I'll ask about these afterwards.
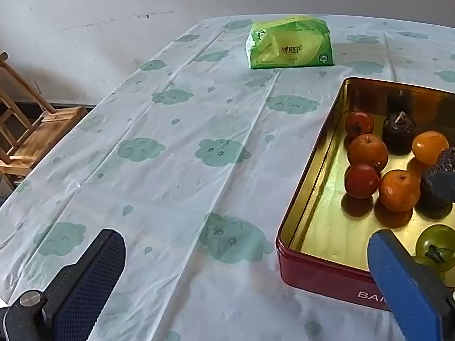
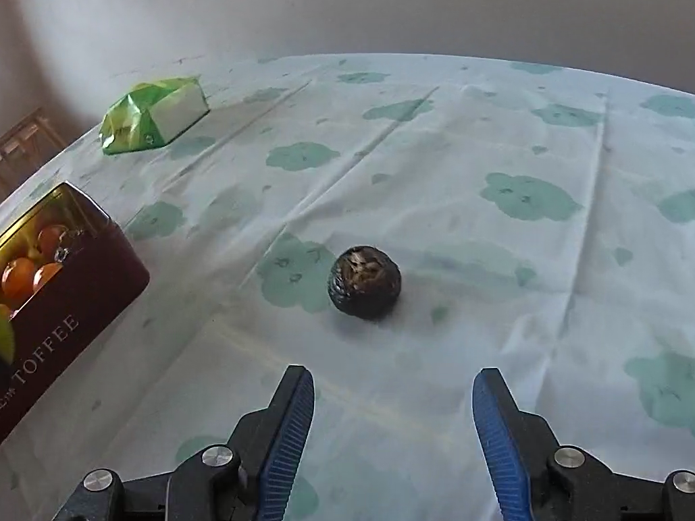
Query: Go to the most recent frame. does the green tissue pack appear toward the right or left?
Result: left
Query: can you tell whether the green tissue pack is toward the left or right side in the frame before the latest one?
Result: right
